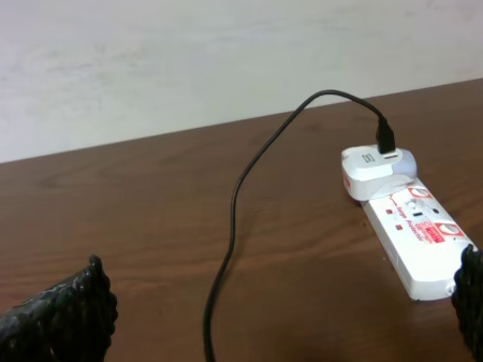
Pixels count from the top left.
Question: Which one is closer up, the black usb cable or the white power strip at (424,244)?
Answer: The white power strip, I think.

